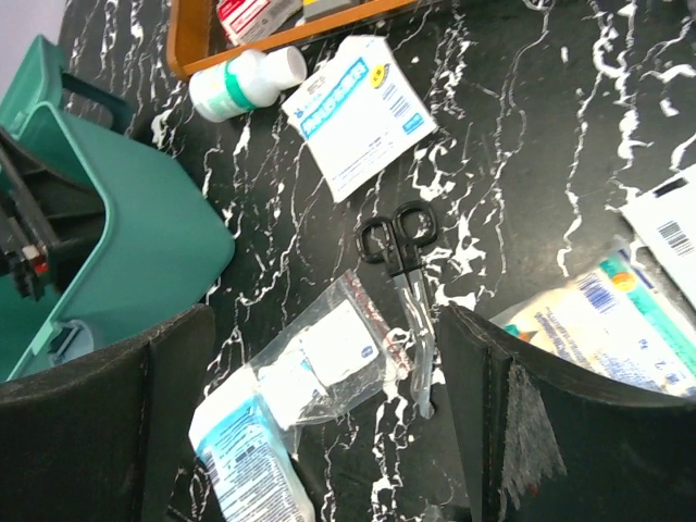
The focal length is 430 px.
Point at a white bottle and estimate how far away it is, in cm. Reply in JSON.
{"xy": [243, 84], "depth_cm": 34.4}
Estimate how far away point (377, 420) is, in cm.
30.1
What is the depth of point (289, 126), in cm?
36.8
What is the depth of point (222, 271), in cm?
37.9
